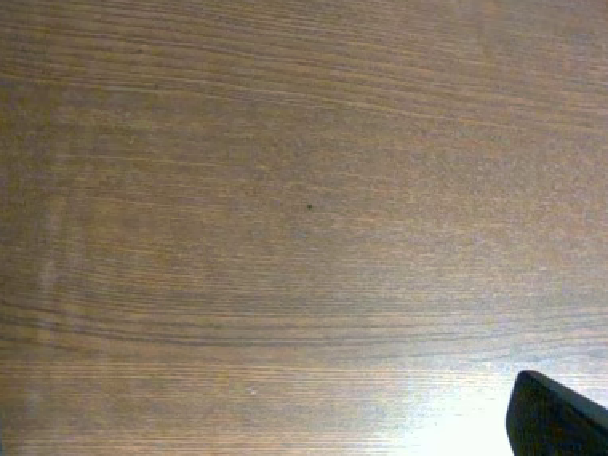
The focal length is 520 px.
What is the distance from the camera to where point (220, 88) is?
34.0cm

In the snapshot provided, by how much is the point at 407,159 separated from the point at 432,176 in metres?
0.023

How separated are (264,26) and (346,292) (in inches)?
7.43

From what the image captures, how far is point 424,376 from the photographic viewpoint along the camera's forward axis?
37.5 cm

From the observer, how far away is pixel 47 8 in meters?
0.314

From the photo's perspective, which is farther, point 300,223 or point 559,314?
point 559,314

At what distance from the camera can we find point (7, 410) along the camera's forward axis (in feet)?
1.010

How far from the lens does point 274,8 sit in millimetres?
349

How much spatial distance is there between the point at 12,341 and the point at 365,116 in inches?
10.81

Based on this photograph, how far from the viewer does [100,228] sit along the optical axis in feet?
1.055

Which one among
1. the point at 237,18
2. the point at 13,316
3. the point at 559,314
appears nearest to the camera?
the point at 13,316

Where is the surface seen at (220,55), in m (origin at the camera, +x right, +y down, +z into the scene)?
(-0.056, -0.115, 0.340)

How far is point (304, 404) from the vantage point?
35.4 centimetres

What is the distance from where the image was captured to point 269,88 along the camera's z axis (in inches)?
13.72

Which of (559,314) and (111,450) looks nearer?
(111,450)

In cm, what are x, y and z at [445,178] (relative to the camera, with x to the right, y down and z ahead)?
(10.0, -3.5, 37.9)

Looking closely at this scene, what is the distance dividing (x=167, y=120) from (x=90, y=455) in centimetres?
22.0

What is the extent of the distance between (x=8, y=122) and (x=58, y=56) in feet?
0.171

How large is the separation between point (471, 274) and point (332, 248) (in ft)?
0.344

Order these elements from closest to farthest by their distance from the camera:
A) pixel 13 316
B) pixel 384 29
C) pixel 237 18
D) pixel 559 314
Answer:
pixel 13 316 → pixel 237 18 → pixel 384 29 → pixel 559 314

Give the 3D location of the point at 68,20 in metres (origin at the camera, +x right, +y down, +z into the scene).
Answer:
(-0.151, -0.133, 0.317)

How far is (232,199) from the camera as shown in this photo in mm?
342
